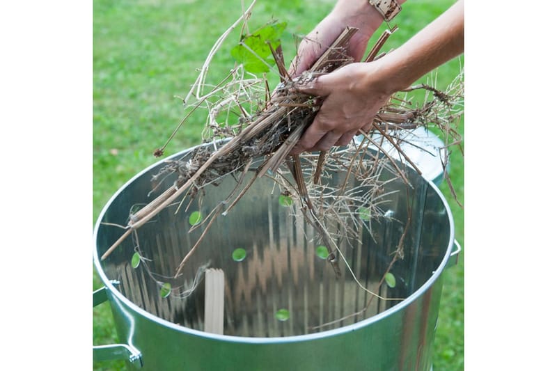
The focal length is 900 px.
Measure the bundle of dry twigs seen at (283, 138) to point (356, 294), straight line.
about 15.9 in
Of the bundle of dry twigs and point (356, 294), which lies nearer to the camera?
the bundle of dry twigs
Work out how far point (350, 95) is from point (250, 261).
about 17.2 in
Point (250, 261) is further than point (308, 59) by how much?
about 9.4 in
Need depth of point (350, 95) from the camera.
about 39.4 in
